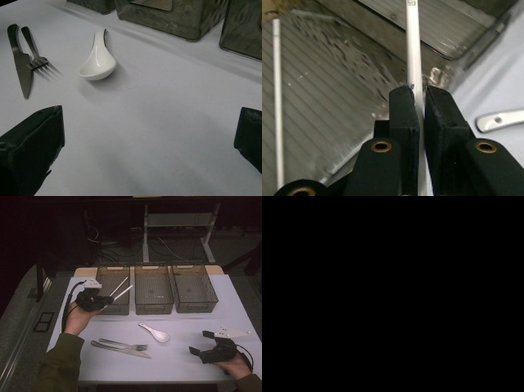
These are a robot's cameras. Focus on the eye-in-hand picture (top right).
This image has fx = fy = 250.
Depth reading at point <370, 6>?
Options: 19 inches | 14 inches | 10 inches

14 inches

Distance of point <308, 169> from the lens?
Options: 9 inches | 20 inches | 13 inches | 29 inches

9 inches

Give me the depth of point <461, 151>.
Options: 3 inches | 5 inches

3 inches

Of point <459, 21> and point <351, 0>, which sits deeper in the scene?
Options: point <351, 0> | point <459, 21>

point <459, 21>

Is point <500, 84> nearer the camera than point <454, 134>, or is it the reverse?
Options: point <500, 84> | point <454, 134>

point <454, 134>

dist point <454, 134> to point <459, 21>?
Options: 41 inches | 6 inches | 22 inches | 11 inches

11 inches

